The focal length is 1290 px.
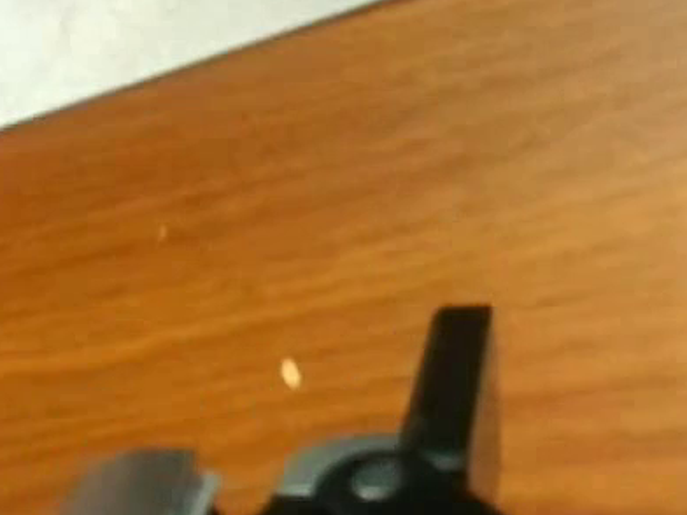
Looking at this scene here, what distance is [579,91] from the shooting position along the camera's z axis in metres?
0.250

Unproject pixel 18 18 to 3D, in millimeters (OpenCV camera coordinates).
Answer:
(-328, -251, 1435)

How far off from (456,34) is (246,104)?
57 millimetres

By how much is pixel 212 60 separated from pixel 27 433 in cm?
10.2

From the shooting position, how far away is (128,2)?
1.338m

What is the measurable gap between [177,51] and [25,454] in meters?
0.994

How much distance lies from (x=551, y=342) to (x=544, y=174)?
0.034 metres

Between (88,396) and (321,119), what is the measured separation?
90mm

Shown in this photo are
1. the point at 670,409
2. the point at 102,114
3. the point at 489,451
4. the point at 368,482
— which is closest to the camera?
the point at 368,482

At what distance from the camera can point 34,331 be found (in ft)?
1.106

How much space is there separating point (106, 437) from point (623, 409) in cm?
13.3

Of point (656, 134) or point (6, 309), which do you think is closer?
point (656, 134)

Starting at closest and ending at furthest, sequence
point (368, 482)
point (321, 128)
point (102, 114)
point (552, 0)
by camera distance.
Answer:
1. point (368, 482)
2. point (552, 0)
3. point (321, 128)
4. point (102, 114)

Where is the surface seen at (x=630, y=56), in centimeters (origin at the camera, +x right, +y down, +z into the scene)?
(5.5, -3.9, 24.4)

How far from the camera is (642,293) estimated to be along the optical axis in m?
0.239

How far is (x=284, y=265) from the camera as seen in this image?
0.291 m

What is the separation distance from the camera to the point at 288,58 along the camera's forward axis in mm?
296

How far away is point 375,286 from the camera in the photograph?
277 mm

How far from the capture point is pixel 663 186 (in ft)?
0.780

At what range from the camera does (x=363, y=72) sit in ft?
0.929

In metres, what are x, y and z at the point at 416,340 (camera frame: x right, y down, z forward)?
(0.015, 0.017, 0.269)

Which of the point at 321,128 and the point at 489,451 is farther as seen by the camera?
the point at 321,128

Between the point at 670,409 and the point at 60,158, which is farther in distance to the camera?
the point at 60,158
